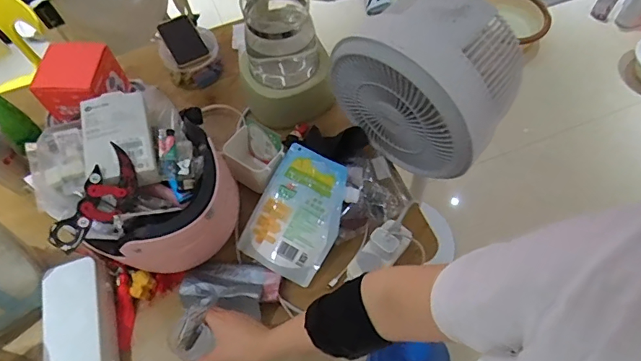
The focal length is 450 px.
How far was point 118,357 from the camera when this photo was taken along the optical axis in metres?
0.664

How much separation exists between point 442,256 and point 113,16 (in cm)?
127.3

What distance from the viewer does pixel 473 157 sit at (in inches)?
25.06

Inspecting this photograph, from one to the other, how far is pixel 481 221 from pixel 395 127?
1611mm

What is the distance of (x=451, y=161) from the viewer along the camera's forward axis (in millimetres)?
674

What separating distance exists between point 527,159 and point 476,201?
1.104 ft

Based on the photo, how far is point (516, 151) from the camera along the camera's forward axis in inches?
71.65

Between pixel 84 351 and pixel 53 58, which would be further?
pixel 53 58

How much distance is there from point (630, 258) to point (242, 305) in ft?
1.816

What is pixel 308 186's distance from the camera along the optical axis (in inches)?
29.27

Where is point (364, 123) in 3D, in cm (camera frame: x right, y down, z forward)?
(7.7, -10.0, 78.9)

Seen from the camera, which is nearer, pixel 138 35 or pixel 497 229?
pixel 138 35

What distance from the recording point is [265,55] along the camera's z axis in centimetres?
79.3

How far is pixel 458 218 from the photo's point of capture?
2.198 metres

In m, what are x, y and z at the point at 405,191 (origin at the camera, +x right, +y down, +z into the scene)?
(0.155, 0.020, 0.811)

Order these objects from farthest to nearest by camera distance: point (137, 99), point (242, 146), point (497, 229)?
point (497, 229), point (242, 146), point (137, 99)

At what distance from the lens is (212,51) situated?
0.919m

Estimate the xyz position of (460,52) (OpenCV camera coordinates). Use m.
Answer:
(0.183, -0.168, 0.584)

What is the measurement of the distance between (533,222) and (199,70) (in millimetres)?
1711

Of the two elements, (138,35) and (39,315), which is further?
(138,35)

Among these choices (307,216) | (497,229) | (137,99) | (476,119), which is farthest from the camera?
(497,229)

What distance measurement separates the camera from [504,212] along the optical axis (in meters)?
2.075

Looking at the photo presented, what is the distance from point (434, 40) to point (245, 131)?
396mm
